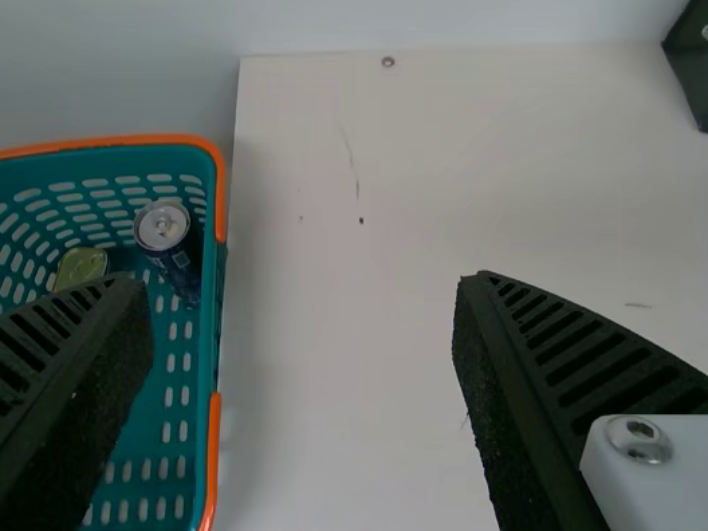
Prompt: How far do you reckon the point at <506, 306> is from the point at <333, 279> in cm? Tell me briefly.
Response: ~37.4 centimeters

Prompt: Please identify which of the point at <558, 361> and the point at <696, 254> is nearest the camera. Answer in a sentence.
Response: The point at <558, 361> sits closer.

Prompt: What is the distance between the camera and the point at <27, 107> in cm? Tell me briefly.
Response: 63.1 centimeters from the camera.

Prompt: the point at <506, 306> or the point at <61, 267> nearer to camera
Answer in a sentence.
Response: I'd say the point at <506, 306>.

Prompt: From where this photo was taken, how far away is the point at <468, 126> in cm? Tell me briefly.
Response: 54.5 centimeters or so.

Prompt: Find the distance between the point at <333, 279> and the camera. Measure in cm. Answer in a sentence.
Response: That's 47.5 centimeters.

